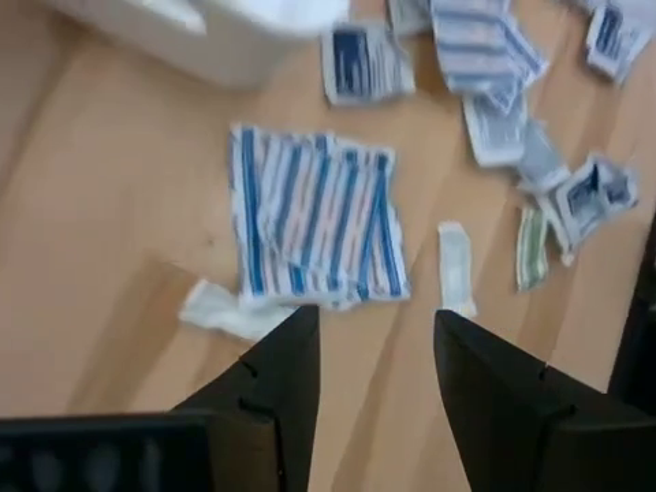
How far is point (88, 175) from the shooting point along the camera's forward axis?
0.620ft

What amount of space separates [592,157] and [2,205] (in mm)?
337

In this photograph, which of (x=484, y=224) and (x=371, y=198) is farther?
(x=484, y=224)

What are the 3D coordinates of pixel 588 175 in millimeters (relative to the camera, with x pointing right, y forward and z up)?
(174, 288, 47)

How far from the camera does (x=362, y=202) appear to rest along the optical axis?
0.772 ft

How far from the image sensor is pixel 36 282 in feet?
0.600

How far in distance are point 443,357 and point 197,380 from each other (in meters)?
0.145

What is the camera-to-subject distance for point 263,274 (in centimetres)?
21.3

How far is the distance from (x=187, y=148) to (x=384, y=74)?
0.111 metres

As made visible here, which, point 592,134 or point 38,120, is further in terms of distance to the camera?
point 592,134

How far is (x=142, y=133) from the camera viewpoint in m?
0.197

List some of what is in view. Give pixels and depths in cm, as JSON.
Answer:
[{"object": "blue-striped packet", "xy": [316, 216], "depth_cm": 22.4}]

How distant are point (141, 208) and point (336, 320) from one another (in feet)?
0.358

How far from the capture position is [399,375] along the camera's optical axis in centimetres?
24.8

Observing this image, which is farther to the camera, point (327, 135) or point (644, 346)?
point (644, 346)

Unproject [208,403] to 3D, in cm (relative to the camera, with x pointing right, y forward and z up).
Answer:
(-1.7, 6.2, -2.2)

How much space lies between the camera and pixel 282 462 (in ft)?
0.212

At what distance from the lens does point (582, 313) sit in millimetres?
302
